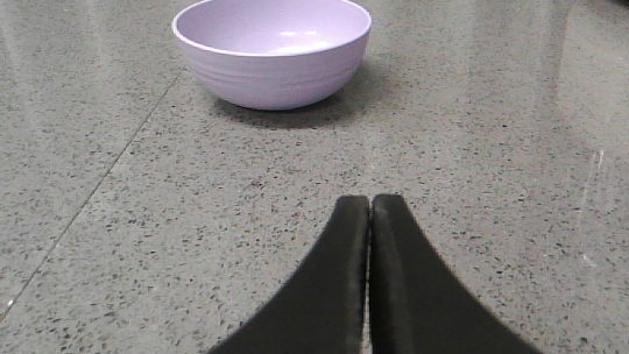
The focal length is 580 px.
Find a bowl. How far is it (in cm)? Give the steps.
Location: (247, 70)
Edges: (181, 50), (364, 50)
Size in pixels = 364 - 181 = 183 px
True size ≈ 11.4 cm
Depth = focal length × true size / size in pixels = 580 × 11.4 / 183 = 36.1 cm
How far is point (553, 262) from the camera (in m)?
0.270
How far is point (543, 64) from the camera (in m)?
0.486
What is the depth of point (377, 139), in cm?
36.7
